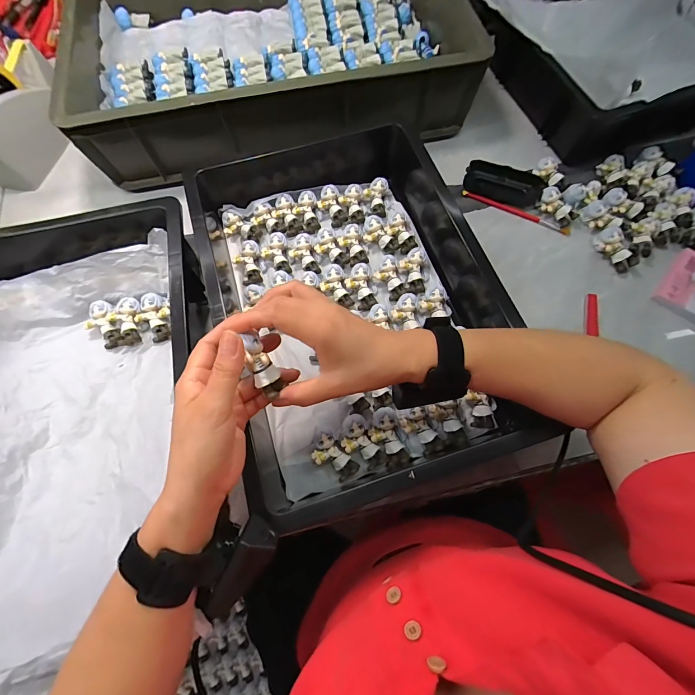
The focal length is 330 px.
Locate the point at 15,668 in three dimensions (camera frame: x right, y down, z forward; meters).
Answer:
(-0.239, 0.231, 0.237)

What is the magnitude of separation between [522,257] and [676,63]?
455 millimetres

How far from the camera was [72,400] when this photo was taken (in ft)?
1.243

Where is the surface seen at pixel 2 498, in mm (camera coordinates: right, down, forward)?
(-352, 154, 336)

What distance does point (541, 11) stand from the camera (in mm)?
510

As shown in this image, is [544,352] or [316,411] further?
[316,411]

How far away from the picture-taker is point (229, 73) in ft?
1.728

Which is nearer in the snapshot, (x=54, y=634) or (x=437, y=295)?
(x=54, y=634)

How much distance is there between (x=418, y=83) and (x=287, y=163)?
0.692 ft

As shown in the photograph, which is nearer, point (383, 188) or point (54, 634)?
point (54, 634)

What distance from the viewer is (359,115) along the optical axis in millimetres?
472

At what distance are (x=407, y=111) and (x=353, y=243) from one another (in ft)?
0.748

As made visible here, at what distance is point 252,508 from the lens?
276 mm

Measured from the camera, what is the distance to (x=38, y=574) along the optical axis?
28.9 centimetres

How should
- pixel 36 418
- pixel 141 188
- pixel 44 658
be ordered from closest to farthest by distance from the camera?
pixel 44 658, pixel 36 418, pixel 141 188

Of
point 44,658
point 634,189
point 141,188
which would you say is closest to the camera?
point 44,658

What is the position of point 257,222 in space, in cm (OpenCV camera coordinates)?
(-12.7, -17.4, 46.1)

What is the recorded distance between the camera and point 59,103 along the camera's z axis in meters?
0.398

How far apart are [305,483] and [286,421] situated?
0.233 ft

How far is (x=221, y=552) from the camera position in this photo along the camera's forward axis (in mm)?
234

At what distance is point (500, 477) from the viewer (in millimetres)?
369

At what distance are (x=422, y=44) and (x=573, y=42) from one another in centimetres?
23.6

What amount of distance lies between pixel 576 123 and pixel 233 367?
1.809ft
